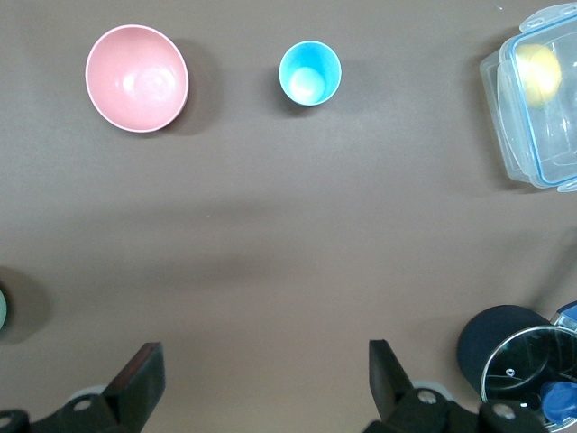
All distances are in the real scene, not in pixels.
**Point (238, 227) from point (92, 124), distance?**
about 10.4 in

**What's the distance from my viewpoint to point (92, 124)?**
about 20.2 in

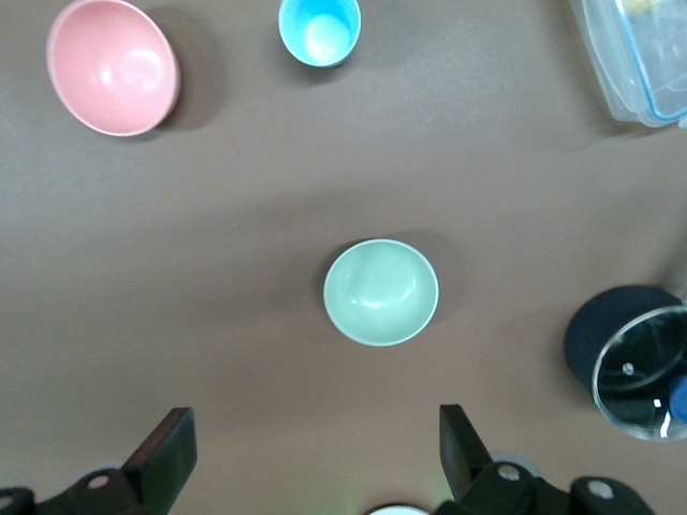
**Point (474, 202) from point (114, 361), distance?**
about 21.6 in

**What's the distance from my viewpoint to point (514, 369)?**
about 22.5 in

